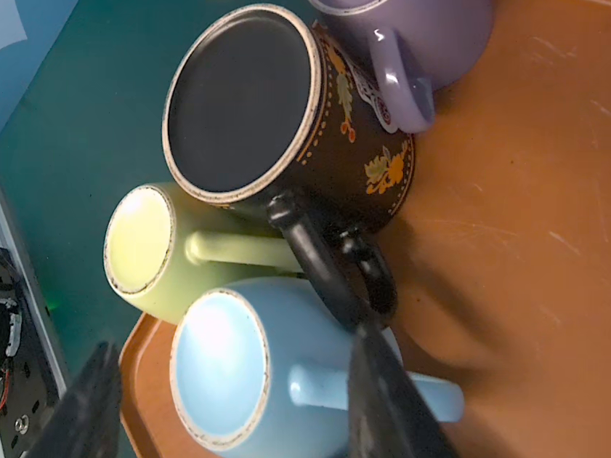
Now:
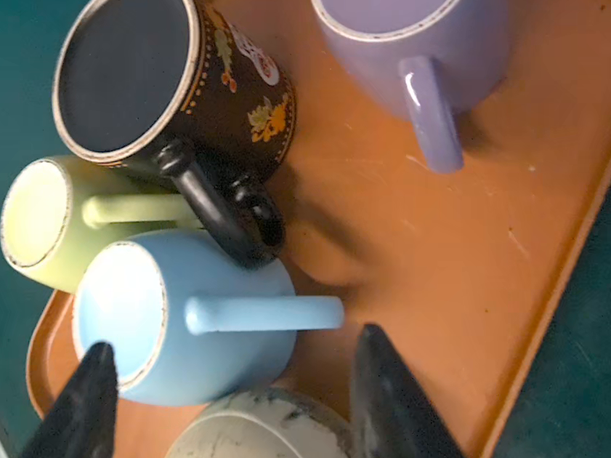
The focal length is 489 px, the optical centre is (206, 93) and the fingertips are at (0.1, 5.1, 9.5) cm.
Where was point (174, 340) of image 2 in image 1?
[275, 408]
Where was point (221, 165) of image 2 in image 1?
[329, 213]
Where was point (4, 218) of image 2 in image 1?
[108, 239]
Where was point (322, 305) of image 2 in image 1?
[438, 390]
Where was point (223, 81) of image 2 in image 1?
[342, 130]
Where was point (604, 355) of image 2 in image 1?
out of view
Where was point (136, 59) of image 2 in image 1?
[251, 97]
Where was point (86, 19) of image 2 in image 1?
[200, 49]
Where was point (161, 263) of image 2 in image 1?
[265, 321]
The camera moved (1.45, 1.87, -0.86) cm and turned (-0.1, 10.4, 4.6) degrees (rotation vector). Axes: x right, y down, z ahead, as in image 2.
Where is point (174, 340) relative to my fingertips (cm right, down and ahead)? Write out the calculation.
In image 1: (275, 408)
Lens distortion: small
Corrected for the turn = (275, 408) rotated by (0.1, -10.4, -4.6) degrees = (210, 400)
Disparity in y = 400 - 340 = 60 px
Pixels from centre = 400 - 93 = 307 px
Depth = (focal length * move down - pixels from centre * move ahead) / disparity = (489 * 1.87 - 307 * (-0.86)) / 60 = (914.43 - (-264.02)) / 60 = 1178.45 / 60 = 19.6 cm
Right of the camera ~ -1.3 cm
Down from the camera ~ 9.3 cm
From the fingertips = (right, down, depth) - fingertips = (-1.3, 9.3, 19.6) - (0.1, 5.1, 9.5) = (-1.4, 4.2, 10.1) cm
Would the fingertips close on that exact spot? no
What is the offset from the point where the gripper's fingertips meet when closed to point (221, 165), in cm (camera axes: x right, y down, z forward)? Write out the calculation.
In image 1: (329, 213)
Lens distortion: small
Corrected for the turn = (329, 213) rotated by (0.1, -10.4, -4.6) degrees = (247, 202)
Disparity in y = 202 - 165 = 37 px
Pixels from centre = 202 - 93 = 109 px
Depth = (focal length * move down - pixels from centre * move ahead) / disparity = (489 * 1.87 - 109 * (-0.86)) / 37 = (914.43 - (-93.74)) / 37 = 1008.17 / 37 = 27.2 cm
Right of the camera ~ 0.8 cm
Down from the camera ~ 3.7 cm
From the fingertips = (right, down, depth) - fingertips = (0.8, 3.7, 27.2) - (0.1, 5.1, 9.5) = (0.7, -1.4, 17.7) cm
Would the fingertips close on that exact spot? no
